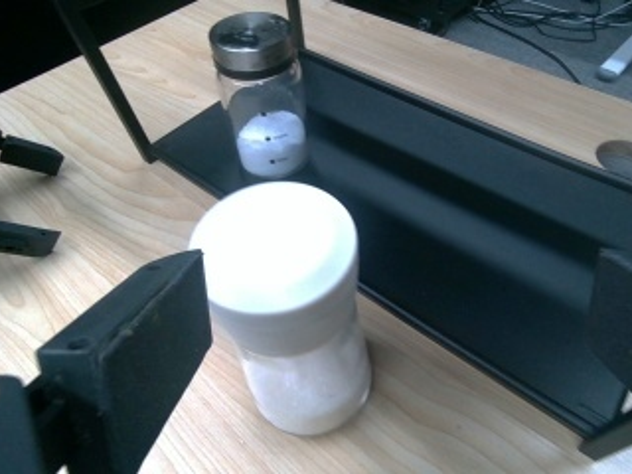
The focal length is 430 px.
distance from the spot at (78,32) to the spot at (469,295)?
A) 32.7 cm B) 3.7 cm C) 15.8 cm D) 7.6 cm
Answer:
A
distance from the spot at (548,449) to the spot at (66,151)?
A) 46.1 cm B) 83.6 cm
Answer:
A
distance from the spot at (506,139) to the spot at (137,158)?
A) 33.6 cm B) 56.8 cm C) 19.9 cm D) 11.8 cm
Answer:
A
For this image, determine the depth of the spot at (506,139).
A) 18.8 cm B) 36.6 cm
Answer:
B
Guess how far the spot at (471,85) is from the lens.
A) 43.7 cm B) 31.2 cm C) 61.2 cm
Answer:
A
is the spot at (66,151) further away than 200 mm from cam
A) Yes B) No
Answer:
A
